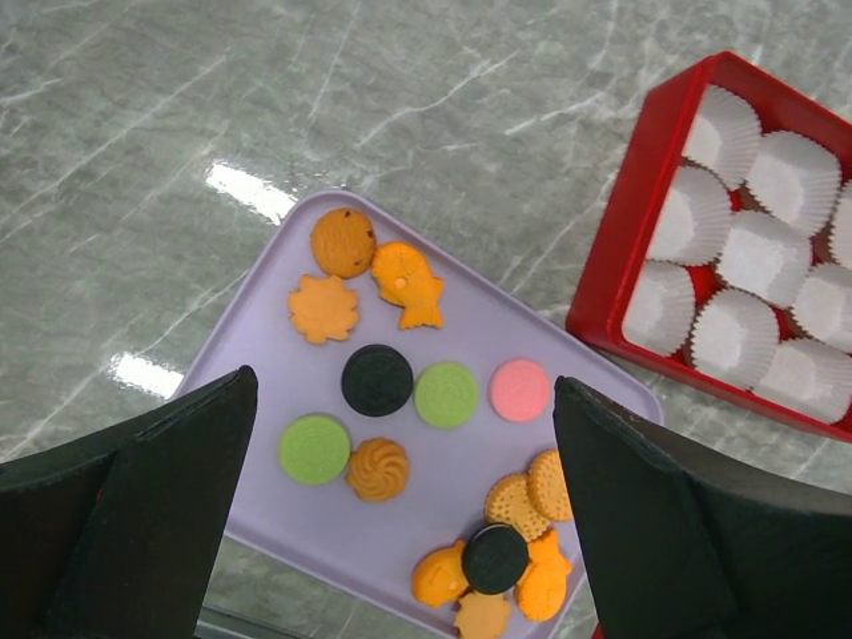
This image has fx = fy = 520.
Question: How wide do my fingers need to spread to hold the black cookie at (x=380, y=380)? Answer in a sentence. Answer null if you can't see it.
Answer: To fit around the black cookie at (x=380, y=380), the fingers should spread 4.5cm.

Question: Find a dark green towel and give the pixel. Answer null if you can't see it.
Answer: null

